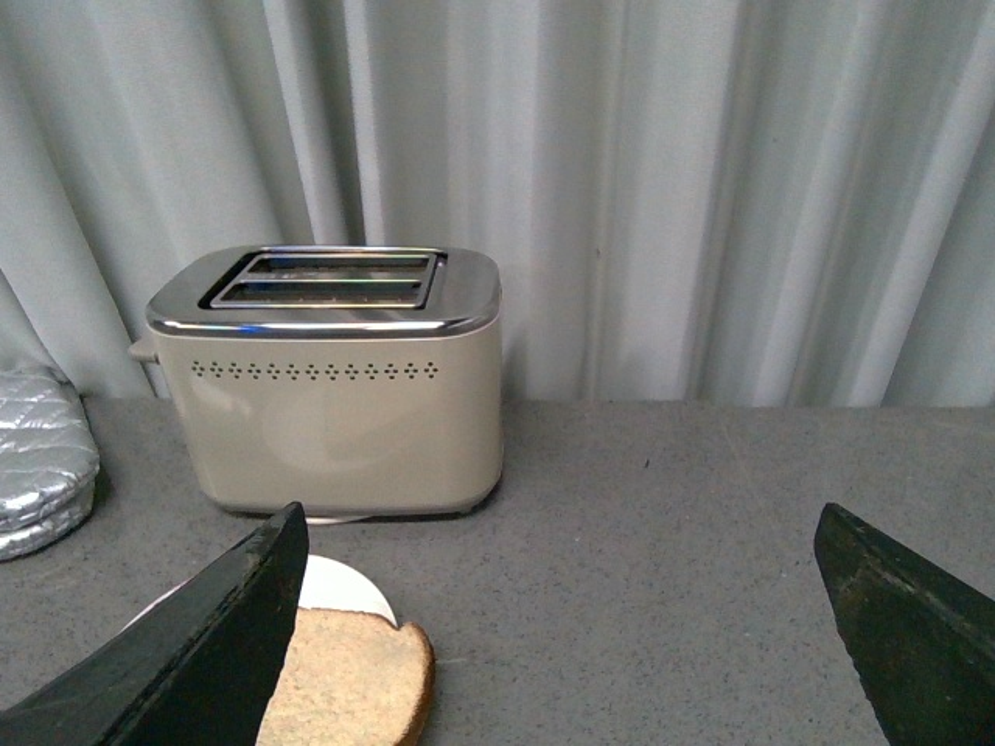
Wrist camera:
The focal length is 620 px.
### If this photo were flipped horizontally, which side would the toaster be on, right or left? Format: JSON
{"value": "right"}

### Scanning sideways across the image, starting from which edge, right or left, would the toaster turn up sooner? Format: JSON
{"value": "left"}

